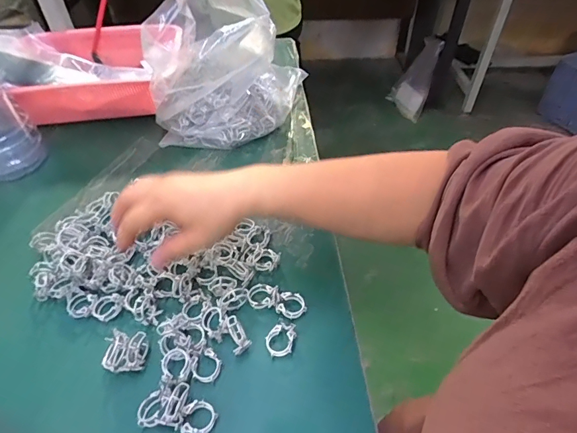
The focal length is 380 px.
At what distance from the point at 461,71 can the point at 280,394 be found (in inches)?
90.89

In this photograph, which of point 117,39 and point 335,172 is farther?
point 117,39

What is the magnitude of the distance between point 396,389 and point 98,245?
0.899 m

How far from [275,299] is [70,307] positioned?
212 millimetres

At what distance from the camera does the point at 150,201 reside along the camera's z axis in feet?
1.071

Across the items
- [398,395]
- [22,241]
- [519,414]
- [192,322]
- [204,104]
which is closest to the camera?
[519,414]

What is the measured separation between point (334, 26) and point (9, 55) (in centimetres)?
202.7

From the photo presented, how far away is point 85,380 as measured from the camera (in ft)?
1.160

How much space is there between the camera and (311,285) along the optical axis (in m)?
0.413

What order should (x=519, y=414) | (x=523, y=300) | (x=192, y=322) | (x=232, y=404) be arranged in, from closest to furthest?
1. (x=519, y=414)
2. (x=523, y=300)
3. (x=232, y=404)
4. (x=192, y=322)

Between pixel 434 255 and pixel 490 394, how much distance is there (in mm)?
137

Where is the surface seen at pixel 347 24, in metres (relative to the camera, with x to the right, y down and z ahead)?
(0.355, -1.158, 2.322)

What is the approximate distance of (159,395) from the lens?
1.084 ft

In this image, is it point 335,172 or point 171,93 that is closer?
point 335,172

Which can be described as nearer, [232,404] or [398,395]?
[232,404]

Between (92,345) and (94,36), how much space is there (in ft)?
1.902

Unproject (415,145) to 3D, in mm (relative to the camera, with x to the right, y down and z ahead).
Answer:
(602, -337, 1819)

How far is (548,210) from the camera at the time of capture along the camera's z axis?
211 mm

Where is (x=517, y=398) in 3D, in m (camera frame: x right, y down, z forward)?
(0.114, 0.090, 0.190)

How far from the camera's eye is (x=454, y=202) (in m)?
0.307

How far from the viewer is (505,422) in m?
0.190

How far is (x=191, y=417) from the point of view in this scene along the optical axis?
12.52 inches

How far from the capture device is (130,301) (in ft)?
1.318
